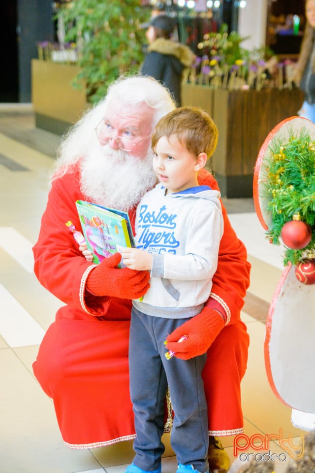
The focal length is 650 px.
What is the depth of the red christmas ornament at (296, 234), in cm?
157.7
